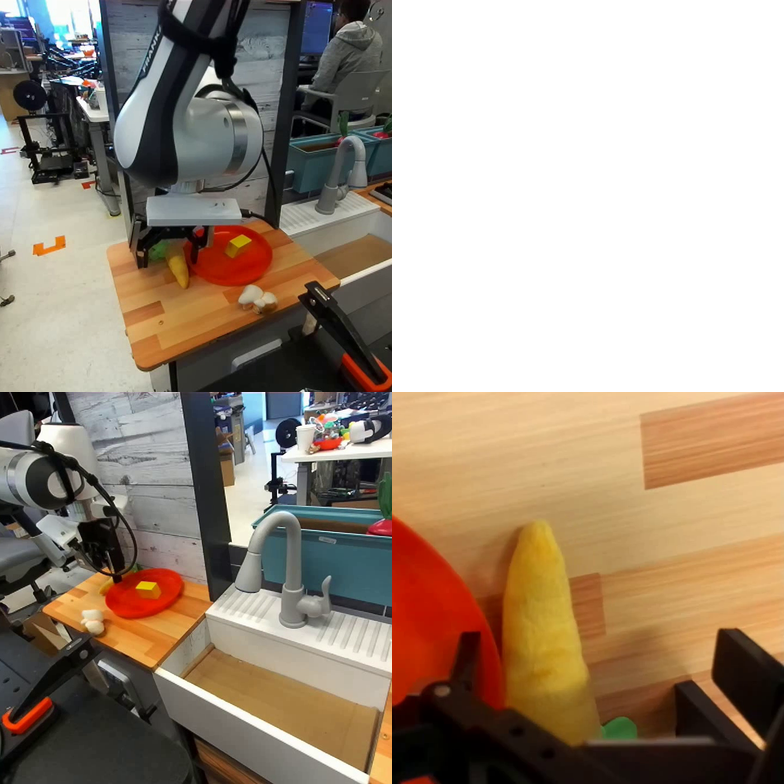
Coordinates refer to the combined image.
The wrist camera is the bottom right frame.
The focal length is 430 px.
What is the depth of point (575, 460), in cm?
17.9
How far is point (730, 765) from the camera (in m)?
0.09
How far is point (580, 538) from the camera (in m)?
0.19
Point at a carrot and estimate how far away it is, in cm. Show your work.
Position in the image: (542, 632)
Edge pixels: (502, 644), (577, 628)
Size in pixels = √((577 − 502)² + (644 − 628)²) = 77 px
Actual size ≈ 3.3 cm
Depth = focal length × actual size / size in pixels = 430 × 3.3 / 77 = 18.4 cm
